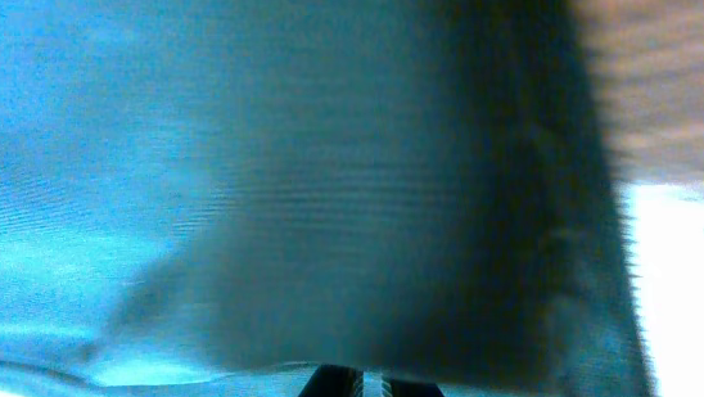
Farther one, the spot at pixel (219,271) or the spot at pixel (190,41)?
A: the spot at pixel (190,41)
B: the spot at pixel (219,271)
B
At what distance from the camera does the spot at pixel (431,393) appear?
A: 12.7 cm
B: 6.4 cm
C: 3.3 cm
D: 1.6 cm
B
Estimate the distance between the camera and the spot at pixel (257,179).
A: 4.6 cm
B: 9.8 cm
B
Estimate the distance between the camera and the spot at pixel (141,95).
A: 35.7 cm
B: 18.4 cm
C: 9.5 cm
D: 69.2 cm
C
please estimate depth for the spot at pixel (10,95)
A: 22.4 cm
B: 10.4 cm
B
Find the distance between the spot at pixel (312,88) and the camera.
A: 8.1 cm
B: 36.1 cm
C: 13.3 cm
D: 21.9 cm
A
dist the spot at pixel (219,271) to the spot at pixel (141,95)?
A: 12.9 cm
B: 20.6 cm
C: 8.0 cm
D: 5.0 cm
D
